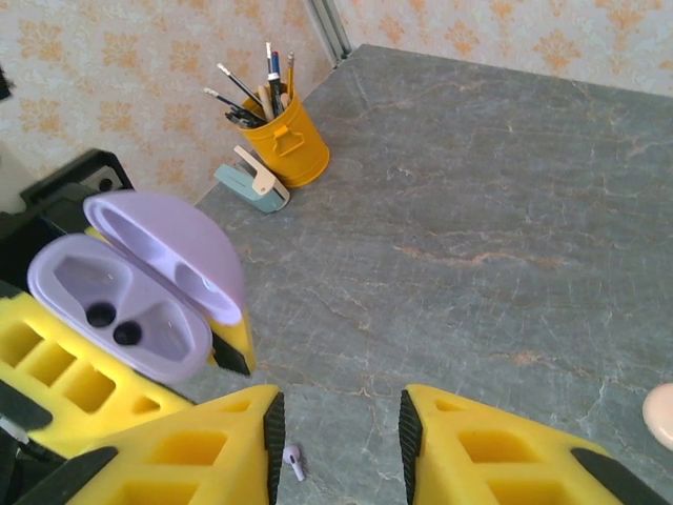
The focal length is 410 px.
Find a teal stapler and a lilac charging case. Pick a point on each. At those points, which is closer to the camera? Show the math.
Teal stapler: pixel (248, 178), depth ≈ 60.6 cm
Lilac charging case: pixel (171, 273), depth ≈ 10.8 cm
Compare the depths: 10.8 < 60.6
Closer: lilac charging case
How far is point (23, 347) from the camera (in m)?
0.108
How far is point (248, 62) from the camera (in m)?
0.721
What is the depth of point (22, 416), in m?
0.099
